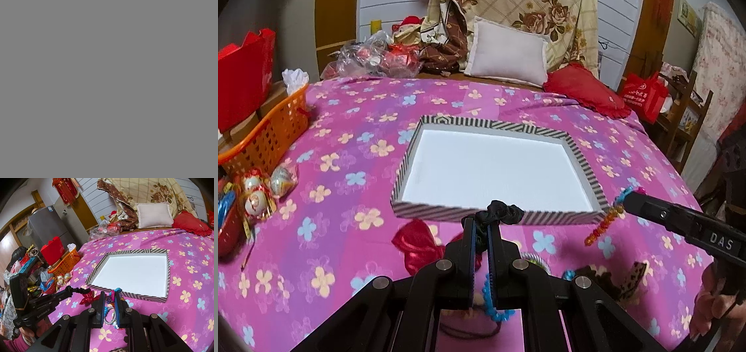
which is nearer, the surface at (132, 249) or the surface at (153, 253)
surface at (153, 253)
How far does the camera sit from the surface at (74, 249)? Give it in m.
0.626
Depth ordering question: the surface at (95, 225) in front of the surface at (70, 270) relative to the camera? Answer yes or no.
no
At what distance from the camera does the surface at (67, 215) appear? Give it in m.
1.271
